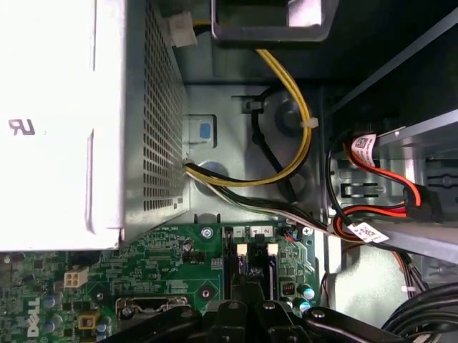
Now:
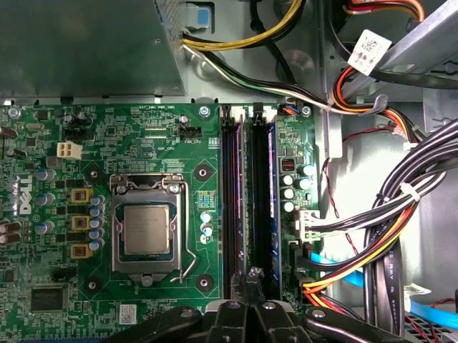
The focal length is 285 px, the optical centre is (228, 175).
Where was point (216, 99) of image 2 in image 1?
[218, 215]
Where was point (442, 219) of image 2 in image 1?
hidden
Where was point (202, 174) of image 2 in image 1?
[205, 295]
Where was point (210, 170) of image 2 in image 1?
[212, 291]
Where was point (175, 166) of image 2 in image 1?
[179, 287]
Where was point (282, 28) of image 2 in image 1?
[283, 177]
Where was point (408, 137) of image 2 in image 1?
[405, 278]
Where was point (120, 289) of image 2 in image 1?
out of view
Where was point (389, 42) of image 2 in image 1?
[387, 238]
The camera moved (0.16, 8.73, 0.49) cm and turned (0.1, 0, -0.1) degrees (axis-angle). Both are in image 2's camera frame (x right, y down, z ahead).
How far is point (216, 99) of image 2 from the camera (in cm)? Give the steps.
In image 1: (218, 215)
Lens distortion: small
Without the rotation = (218, 215) rotated by (-0.1, 0, 0.1) degrees = (218, 215)
Parallax in y = 215 - 99 = 116 px
Pixels from centre = 215 - 175 = 40 px
Depth = (focal length * move down - pixels from centre * move ahead) / parallax = (285 * 8.73 - 40 * 0.49) / 116 = (2488.05 - 19.6) / 116 = 2468.45 / 116 = 21.3 cm
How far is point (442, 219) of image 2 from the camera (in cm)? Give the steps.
In image 1: hidden, so can't triangulate
Depth ≈ 22.0 cm
